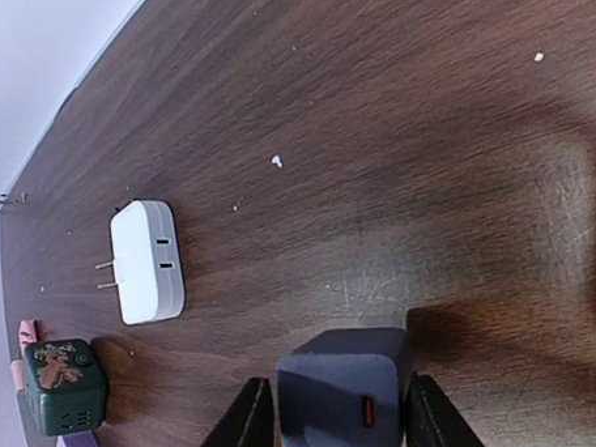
The distance separating the dark grey charger plug near 343,394 from the fingertips is 0.017 m.
